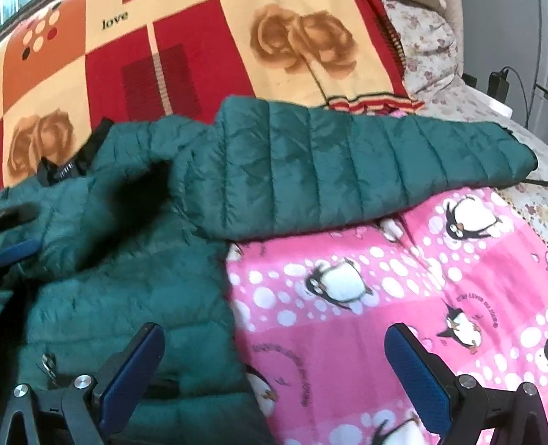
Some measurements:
Which one is closer to the lens, pixel (327, 437) or pixel (309, 293), in this image?
Answer:
pixel (327, 437)
Which one is closer to the lens, pixel (114, 56) or pixel (411, 246), in this image?
Answer:
pixel (411, 246)
Which one is closer to the lens, pixel (149, 280) or pixel (318, 270), in this image?
Answer:
pixel (149, 280)
